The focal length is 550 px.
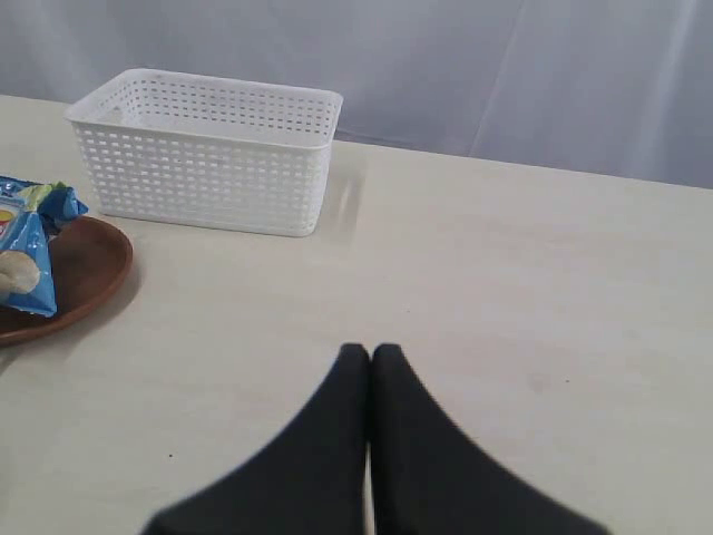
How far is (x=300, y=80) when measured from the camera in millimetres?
759

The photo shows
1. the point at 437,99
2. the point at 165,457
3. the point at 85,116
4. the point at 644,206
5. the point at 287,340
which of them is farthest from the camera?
the point at 437,99

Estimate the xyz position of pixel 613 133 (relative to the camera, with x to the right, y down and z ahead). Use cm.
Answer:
(35.1, -15.3, 75.3)

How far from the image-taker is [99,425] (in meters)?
0.314

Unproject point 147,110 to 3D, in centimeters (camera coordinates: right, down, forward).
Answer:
(-21.8, -14.1, 57.9)

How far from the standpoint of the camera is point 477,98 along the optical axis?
0.745 m

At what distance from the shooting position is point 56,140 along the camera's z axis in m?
0.619

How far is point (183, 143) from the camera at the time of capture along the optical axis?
1.420 ft

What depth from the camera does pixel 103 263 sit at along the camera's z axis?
1.381ft

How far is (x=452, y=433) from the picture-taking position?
81mm

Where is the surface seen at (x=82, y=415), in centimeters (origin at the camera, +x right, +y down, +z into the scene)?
(-15.6, 9.7, 31.9)

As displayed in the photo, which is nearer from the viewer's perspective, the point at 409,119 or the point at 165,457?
the point at 165,457

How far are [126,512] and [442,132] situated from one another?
0.630 m

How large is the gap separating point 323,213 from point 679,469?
346 millimetres

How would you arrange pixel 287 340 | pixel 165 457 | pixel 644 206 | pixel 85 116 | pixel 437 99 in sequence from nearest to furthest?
pixel 165 457 → pixel 287 340 → pixel 85 116 → pixel 644 206 → pixel 437 99

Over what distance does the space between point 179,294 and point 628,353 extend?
334mm

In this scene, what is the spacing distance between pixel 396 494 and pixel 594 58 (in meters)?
0.749

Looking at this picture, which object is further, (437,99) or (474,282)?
(437,99)

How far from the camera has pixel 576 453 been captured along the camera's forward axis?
1.070 feet

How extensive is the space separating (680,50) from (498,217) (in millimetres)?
359

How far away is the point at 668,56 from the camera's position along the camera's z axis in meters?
0.689

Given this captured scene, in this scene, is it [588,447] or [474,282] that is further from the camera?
[474,282]

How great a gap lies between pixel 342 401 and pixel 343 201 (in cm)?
47.7
